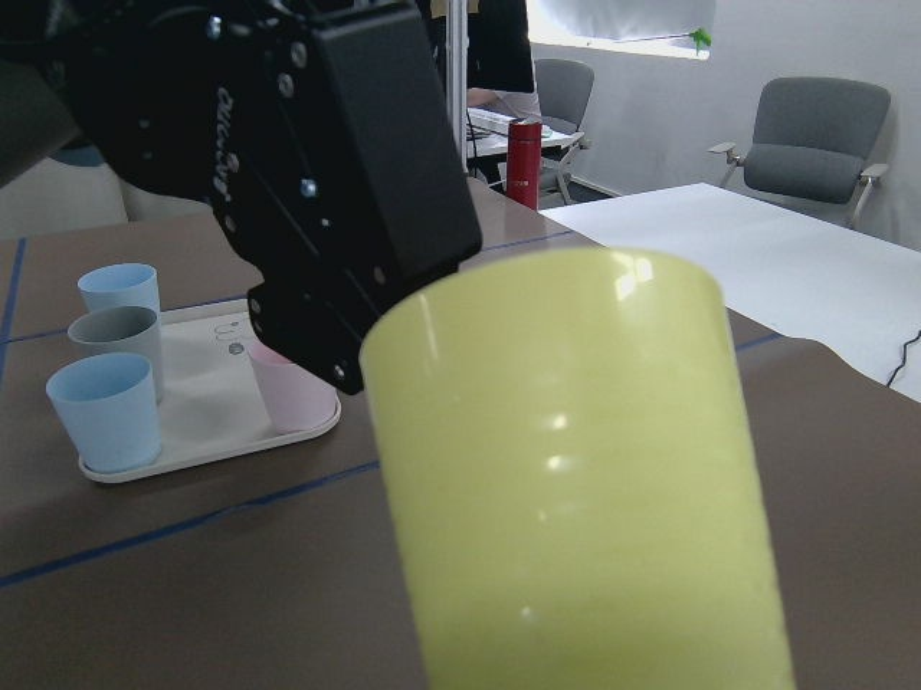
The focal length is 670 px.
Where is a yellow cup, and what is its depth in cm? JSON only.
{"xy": [554, 394], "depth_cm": 11.0}
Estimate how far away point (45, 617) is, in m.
0.434
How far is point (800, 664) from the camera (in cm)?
40.1
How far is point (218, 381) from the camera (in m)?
0.686
